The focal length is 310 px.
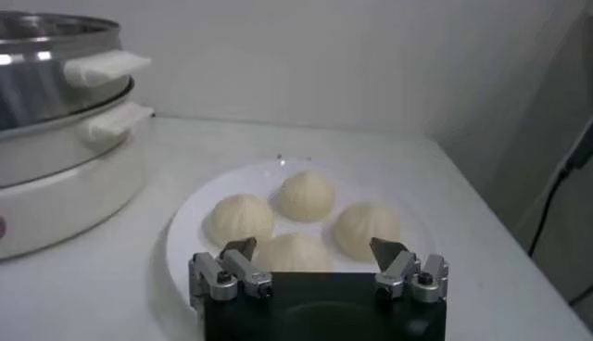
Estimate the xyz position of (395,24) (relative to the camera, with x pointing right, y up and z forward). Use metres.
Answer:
(0.183, 0.287, 0.587)

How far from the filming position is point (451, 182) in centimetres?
56.5

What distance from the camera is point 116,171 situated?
39.5 cm

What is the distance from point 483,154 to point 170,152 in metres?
0.70

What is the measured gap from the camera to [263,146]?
0.63 m

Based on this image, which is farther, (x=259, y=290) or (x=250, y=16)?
(x=250, y=16)

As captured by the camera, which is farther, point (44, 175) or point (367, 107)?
point (367, 107)

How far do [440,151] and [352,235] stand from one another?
0.43 meters

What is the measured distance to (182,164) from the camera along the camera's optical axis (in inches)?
21.22

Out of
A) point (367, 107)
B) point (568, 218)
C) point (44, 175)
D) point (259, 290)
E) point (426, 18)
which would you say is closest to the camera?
point (259, 290)

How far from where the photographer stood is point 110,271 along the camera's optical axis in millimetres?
327

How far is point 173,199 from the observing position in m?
0.45

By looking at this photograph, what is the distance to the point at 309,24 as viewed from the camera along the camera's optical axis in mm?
592

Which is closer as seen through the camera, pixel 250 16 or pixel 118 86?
pixel 118 86

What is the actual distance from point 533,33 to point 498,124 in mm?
187

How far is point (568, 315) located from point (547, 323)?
35 mm

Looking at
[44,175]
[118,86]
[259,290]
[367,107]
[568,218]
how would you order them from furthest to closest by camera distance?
[568,218], [367,107], [118,86], [44,175], [259,290]

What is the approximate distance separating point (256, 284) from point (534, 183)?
87.1 centimetres

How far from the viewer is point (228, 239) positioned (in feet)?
1.12

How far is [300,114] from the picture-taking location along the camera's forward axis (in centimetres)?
68.6

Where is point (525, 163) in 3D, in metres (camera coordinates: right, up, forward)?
(0.547, 0.026, 0.737)

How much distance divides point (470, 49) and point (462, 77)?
54 mm

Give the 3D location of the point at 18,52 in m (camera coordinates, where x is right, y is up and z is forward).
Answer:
(-0.244, 0.105, 0.264)
